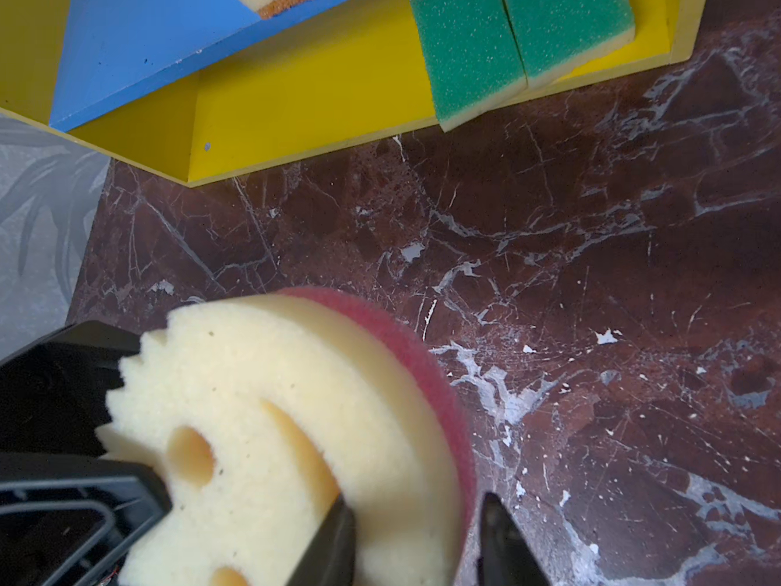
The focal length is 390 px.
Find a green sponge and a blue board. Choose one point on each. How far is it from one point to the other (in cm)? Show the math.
Green sponge: at (474, 67), depth ≈ 29.0 cm
Blue board: at (156, 13), depth ≈ 29.4 cm
Offset across the image ≈ 24.1 cm
Depth offset = 29.4 − 29.0 = 0.4 cm
Distance = √(offset across the image² + depth offset²) = √(24.1² + 0.4²) = 24.1 cm
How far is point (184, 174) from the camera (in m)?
0.471
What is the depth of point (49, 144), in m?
0.585
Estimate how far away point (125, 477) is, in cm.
9.7
